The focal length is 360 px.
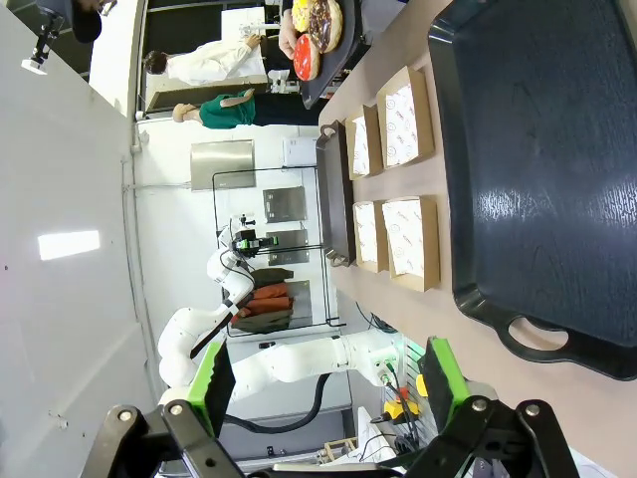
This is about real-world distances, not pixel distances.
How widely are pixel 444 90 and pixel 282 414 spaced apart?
4.546 m

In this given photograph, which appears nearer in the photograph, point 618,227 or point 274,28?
point 618,227

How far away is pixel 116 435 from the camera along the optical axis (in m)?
0.082

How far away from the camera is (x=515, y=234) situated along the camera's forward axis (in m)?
0.350

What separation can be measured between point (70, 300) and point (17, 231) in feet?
2.601

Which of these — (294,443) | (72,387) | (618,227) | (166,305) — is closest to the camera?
(618,227)

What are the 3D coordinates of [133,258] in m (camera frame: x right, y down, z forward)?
(-2.117, 0.123, 3.750)

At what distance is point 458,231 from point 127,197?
4091 mm

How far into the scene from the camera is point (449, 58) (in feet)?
1.336

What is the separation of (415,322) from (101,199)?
3438mm

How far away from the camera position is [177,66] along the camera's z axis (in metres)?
2.145

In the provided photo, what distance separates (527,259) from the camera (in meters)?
0.334

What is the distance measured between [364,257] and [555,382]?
21.29 inches

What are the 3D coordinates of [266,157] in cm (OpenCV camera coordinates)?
(-66.2, -110.4, 433.7)

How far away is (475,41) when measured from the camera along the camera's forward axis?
356 mm

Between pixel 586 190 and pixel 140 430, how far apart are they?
1.110 feet

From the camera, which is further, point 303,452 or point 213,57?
point 303,452

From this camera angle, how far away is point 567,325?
0.281 metres

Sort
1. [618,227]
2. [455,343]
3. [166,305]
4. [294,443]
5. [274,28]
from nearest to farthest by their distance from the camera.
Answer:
[618,227], [455,343], [274,28], [166,305], [294,443]

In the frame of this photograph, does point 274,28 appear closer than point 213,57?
No

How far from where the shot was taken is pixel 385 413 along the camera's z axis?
0.969 meters

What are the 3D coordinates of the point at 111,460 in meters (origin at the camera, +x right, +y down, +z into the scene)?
(-0.055, 0.056, 0.072)

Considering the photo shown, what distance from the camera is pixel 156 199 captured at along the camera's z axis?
402.4 cm
